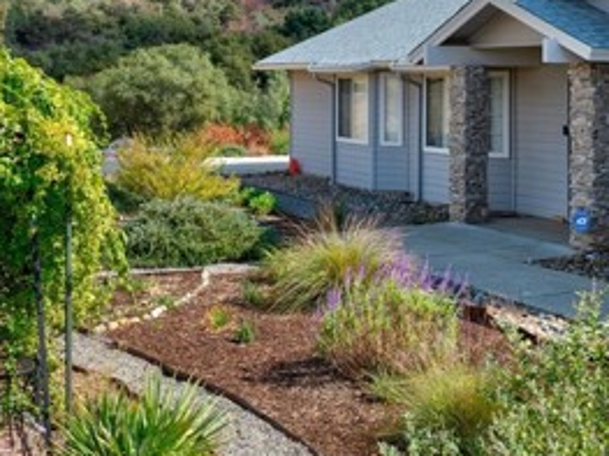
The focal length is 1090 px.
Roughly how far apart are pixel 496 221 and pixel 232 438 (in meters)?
10.6

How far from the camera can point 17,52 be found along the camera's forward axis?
42.5 m

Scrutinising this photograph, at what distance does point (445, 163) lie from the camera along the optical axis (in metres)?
18.5

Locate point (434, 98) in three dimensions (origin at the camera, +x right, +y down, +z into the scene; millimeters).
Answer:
(2279, -2279, 18966)

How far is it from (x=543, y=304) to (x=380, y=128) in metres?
9.69

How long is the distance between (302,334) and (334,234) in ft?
7.38

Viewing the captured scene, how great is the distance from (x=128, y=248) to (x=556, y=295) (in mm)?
5320

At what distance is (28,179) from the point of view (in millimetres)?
6373

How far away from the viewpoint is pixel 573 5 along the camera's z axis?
14.6 meters

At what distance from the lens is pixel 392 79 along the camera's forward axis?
20.0 m

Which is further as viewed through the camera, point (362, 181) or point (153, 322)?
point (362, 181)

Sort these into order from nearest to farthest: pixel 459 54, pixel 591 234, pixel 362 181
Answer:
pixel 591 234 < pixel 459 54 < pixel 362 181

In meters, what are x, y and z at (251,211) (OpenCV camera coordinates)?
(-0.89, -0.28, 18.19)

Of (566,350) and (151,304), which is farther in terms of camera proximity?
(151,304)

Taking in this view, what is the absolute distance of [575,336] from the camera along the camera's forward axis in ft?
18.2

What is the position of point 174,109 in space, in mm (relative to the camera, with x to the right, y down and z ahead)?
(-3302, -3019, 27653)

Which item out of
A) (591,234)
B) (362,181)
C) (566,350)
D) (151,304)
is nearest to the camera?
(566,350)

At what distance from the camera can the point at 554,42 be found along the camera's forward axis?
13621 millimetres

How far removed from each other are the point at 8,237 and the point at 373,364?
296 centimetres

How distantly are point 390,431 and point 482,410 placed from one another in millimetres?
724

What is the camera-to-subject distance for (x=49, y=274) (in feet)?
22.6

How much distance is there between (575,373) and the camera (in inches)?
214

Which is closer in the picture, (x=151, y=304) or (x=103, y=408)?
(x=103, y=408)
